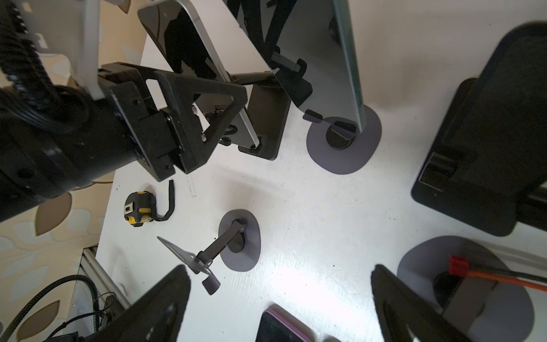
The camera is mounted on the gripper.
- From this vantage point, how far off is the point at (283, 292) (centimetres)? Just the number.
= 24.2
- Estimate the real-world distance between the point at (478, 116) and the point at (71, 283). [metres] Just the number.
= 0.881
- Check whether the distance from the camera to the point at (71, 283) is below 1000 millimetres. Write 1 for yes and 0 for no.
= 1
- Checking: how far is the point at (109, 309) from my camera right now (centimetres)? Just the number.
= 41.8
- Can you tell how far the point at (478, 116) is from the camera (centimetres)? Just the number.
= 10.5
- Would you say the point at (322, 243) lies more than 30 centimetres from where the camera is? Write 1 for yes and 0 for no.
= 0
